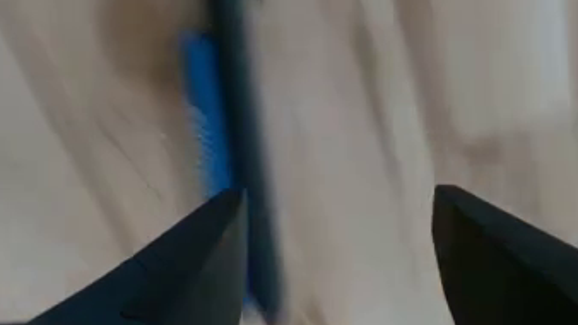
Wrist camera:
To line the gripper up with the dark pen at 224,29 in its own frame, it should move 2.8 centimetres left and 2.7 centimetres up.
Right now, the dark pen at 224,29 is 5.5 centimetres from the gripper tips.
